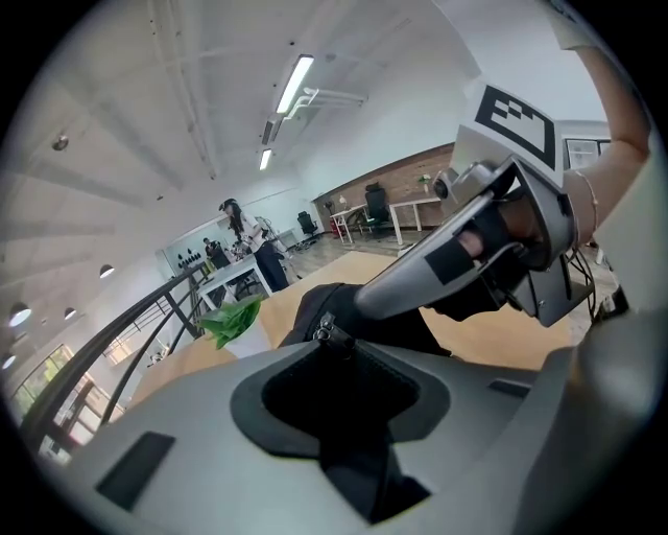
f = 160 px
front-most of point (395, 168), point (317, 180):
point (395, 168)
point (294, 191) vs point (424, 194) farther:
point (294, 191)
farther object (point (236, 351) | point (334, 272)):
point (334, 272)
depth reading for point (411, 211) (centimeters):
281
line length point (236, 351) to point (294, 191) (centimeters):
588
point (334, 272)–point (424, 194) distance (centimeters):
245
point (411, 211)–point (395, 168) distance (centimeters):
89
